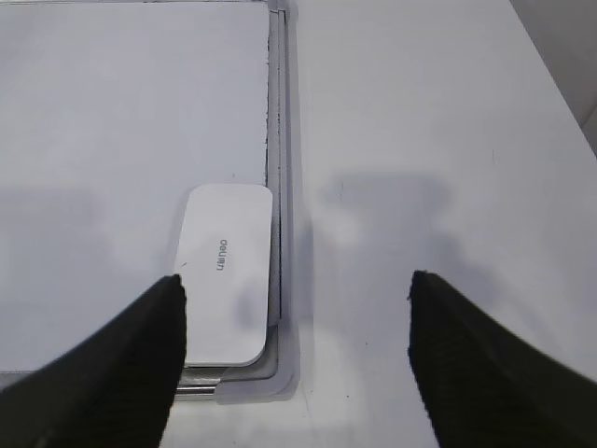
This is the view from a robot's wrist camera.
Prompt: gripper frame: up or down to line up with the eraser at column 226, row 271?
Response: down

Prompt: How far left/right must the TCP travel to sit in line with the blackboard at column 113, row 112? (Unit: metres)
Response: left: 0.16 m

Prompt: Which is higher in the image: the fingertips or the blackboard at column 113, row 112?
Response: the blackboard at column 113, row 112

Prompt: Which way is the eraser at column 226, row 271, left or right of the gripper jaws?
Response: left

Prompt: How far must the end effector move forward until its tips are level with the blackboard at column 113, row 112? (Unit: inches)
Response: approx. 13 in

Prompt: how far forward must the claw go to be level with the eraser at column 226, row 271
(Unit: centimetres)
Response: approx. 15 cm

